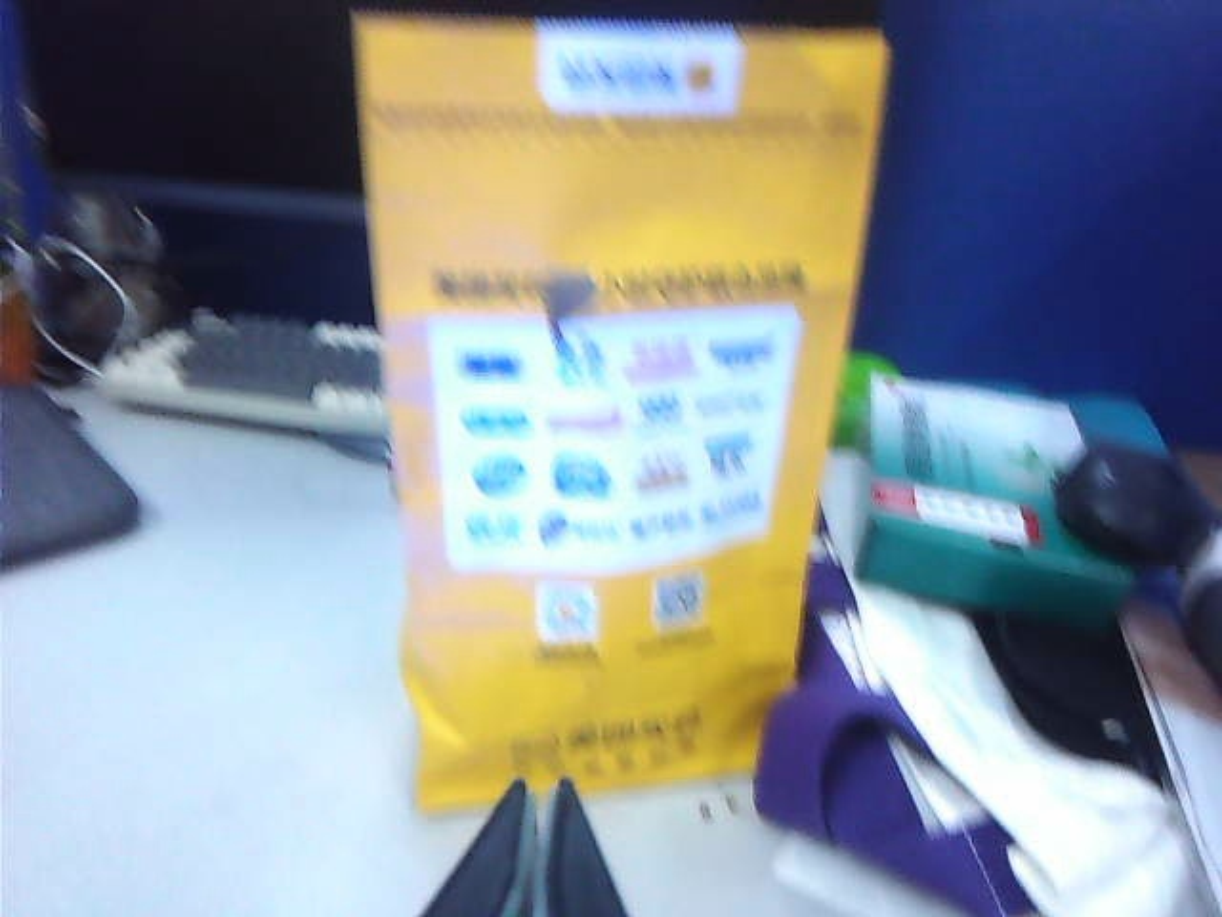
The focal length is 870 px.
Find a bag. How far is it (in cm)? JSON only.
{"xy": [617, 211], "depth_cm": 24.4}
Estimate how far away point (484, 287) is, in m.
0.25
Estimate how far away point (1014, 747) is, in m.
0.33
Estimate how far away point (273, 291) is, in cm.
81.8
